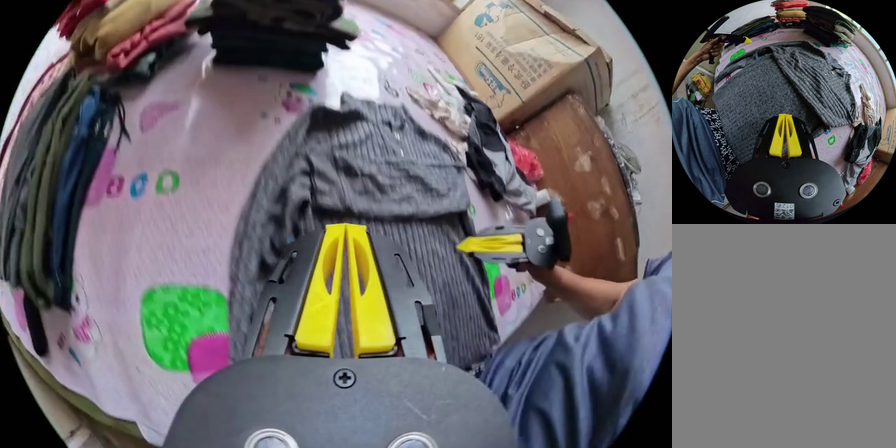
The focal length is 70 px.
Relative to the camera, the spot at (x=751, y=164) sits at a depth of 4.2 cm.
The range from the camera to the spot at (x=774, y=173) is 3.8 cm.
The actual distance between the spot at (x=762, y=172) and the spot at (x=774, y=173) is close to 1.0 cm.
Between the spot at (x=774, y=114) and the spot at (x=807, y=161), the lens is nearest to the spot at (x=807, y=161).
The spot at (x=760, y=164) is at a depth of 4.4 cm.
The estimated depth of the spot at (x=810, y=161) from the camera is 4.6 cm.
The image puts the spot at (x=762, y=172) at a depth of 3.8 cm.
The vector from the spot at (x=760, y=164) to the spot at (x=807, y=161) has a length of 3.9 cm.
